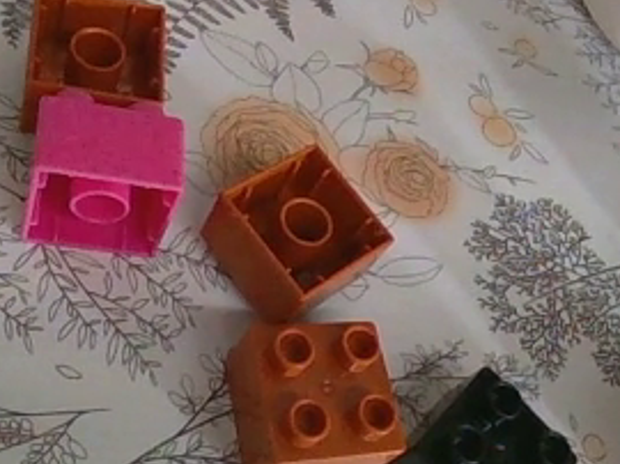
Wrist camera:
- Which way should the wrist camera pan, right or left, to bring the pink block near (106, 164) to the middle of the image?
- left
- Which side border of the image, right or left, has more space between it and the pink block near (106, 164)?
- right
